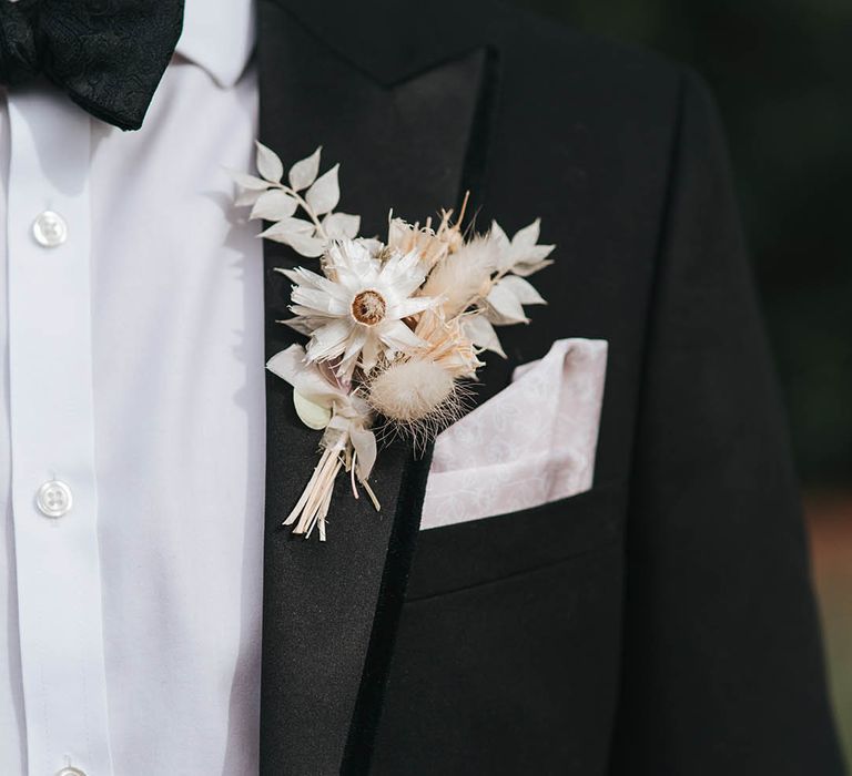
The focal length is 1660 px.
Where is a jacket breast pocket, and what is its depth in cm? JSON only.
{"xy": [517, 542], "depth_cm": 54.3}
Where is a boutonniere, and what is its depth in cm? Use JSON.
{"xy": [382, 319], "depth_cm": 50.1}
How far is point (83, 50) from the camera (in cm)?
52.2
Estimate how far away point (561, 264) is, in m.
0.568
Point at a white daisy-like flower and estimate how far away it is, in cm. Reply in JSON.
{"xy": [357, 306], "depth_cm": 50.1}
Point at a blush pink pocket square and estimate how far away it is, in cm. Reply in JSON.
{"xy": [523, 439], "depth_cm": 53.6}
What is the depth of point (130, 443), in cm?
51.9
